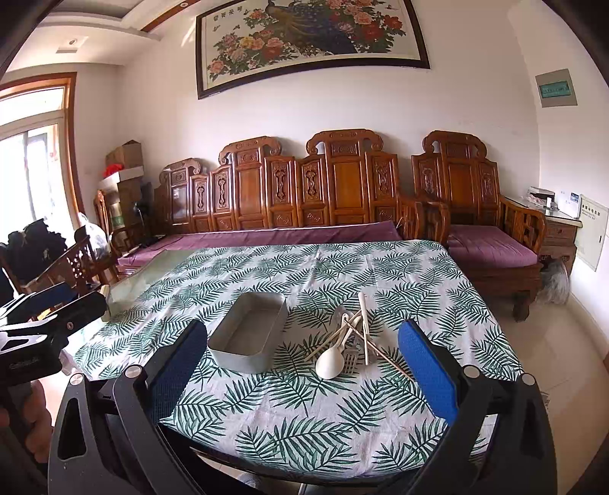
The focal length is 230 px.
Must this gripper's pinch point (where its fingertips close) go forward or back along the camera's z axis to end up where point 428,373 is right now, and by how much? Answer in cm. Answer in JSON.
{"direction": "back", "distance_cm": 4.7}

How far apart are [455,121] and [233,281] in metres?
1.736

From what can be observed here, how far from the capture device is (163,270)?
2.959ft

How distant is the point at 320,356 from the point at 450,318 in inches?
12.52

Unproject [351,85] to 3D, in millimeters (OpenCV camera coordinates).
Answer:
(334, -1191, 1290)

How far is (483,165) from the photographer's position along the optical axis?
3.962 feet

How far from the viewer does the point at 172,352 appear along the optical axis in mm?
80

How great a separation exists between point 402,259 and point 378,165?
35.87 inches

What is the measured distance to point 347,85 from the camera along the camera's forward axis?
1.293m

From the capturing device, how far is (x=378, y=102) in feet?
4.260

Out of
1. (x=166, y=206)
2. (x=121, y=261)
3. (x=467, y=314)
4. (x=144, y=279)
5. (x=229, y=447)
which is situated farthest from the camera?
(x=166, y=206)

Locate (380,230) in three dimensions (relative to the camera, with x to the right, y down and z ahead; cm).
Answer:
(46.2, -15.8, 133.9)

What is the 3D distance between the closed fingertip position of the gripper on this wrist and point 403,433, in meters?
0.298

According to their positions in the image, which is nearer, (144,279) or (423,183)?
(144,279)

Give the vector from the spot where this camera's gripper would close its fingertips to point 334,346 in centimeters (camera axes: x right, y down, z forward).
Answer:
(6.1, 14.2, 31.2)

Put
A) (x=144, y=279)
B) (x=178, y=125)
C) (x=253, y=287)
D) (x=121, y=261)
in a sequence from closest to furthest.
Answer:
(x=253, y=287)
(x=144, y=279)
(x=121, y=261)
(x=178, y=125)

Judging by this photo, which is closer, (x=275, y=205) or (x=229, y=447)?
(x=229, y=447)

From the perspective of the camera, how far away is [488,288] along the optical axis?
0.888m

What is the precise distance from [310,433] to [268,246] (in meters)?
0.809

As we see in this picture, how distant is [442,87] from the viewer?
1113 mm

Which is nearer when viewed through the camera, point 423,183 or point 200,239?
point 423,183

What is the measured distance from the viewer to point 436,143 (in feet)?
4.223

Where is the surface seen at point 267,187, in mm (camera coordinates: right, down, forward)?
(-257, -502, 1629)

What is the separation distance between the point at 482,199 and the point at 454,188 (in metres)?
0.245

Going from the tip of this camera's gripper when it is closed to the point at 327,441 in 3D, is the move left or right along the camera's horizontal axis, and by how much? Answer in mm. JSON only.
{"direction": "right", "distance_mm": 35}

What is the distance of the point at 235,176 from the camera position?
1.670 metres

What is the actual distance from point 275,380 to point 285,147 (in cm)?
156.7
